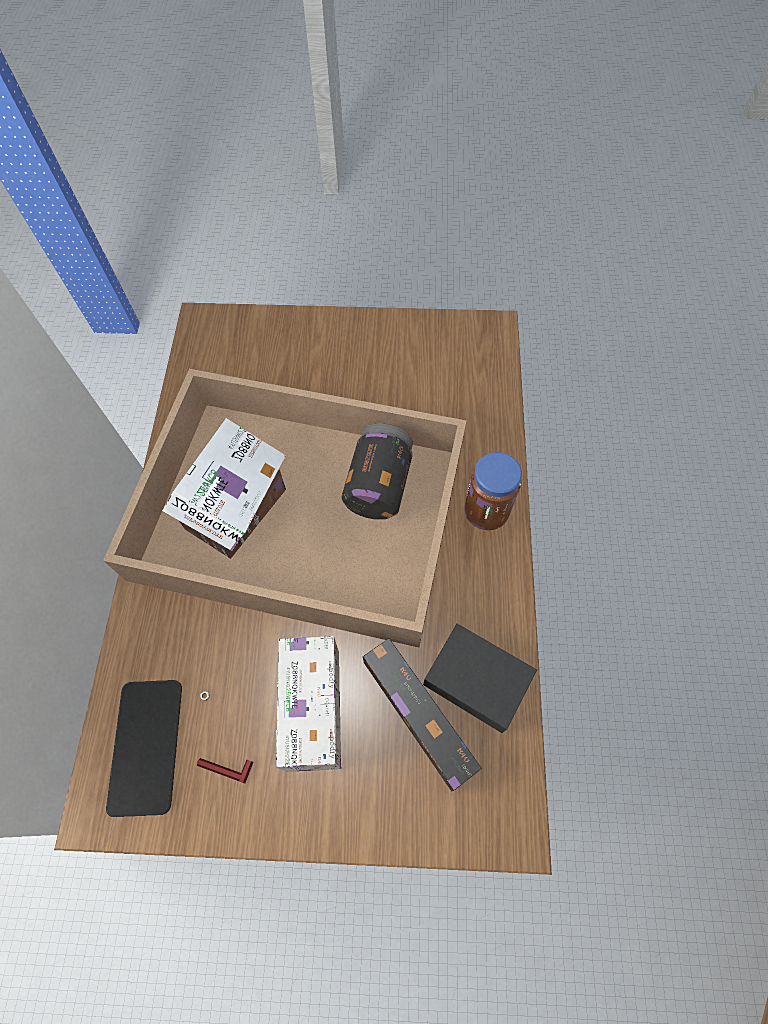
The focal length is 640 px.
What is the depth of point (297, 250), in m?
2.193
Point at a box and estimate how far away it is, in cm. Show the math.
Pixel: (480, 678)
Edges: (439, 655), (520, 702)
Size in the image = sqrt((520 - 439)**2 + (702 - 655)**2) = 94 px
True size ~ 10.8 cm
Depth = focal length * true size / size in the image = 640 * 10.8 / 94 = 73.5 cm
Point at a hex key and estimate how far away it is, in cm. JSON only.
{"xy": [227, 771], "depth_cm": 74.5}
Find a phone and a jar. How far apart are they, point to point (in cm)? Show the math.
Phone: pixel (145, 749), depth ~ 75.6 cm
Jar: pixel (378, 472), depth ~ 82.9 cm
Difference across the image ~ 43.0 cm
Depth difference = 82.9 - 75.6 = 7.3 cm
Straight-line distance = sqrt(difference across the image**2 + depth difference**2) = sqrt(43.0**2 + 7.3**2) = 43.6 cm
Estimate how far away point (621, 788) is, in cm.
145.7
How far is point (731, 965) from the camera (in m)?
1.312
